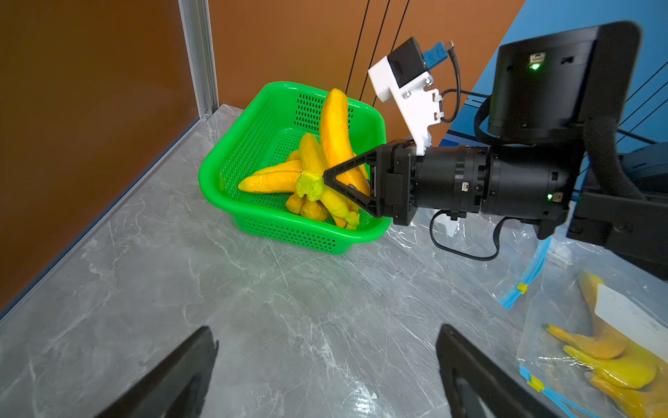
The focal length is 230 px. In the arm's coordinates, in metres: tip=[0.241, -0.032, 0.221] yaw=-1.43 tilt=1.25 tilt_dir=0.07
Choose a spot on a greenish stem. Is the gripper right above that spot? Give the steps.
Greenish stem: pixel (310, 183)
Where the gripper would land: (280, 405)
Offset right in the image ~ -0.002 m
Offset up in the image ~ 0.187 m
Image right, in the arm's axes = (cos(yaw), sin(yaw)) = (cos(-1.43), sin(-1.43)) = (0.140, -0.990)
Image up, in the arm's axes = (-sin(yaw), cos(yaw)) = (0.990, 0.140)
Move = offset right * image right + offset up * image up = -0.002 * (0.140, -0.990) + 0.187 * (0.990, 0.140) = (0.185, 0.028) m
Target = tip + move = (0.241, -0.032) + (0.185, 0.028) = (0.426, -0.004) m
Length of the move = sqrt(0.185**2 + 0.028**2) = 0.187 m
Lined up (within 0.02 m)? 0.187 >= 0.02, so no
